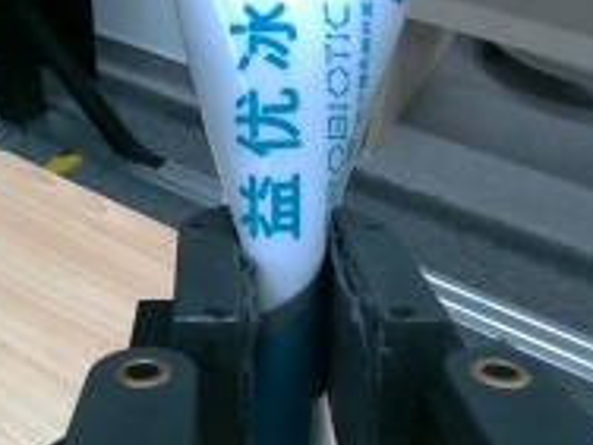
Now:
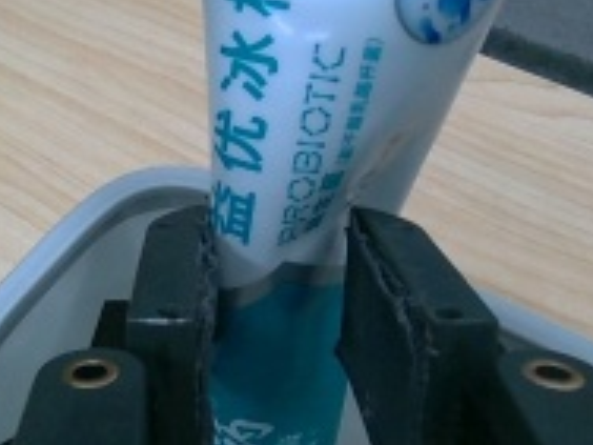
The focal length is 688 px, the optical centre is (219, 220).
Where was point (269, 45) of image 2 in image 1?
moved
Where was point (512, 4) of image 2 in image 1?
[443, 174]
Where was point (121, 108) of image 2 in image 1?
[84, 375]
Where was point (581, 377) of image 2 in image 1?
on the gripper
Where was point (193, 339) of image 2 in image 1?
on the gripper
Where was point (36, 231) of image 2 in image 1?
out of view
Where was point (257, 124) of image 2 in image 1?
moved
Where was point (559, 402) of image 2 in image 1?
on the gripper
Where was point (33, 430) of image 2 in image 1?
on the gripper
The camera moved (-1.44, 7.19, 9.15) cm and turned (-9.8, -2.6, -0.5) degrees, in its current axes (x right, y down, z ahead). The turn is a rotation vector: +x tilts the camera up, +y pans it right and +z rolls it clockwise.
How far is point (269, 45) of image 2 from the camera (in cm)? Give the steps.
Match in image 1: it moved, so can't triangulate
Depth ≈ 7.3 cm
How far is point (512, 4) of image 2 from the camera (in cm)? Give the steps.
Match in image 1: (443, 174)
Lens distortion: small
Without the rotation = (443, 174) rotated by (9.8, 2.6, 0.5) degrees = (486, 54)
Disparity in y = 54 - 4 = 50 px
Pixels from centre = 54 - 220 = -166 px
Depth = (focal length × move down - pixels from centre × move ahead) / disparity = (688 × 7.19 - (-166) × 9.15) / 50 = (4946.72 - (-1518.9)) / 50 = 6465.62 / 50 = 129.3 cm
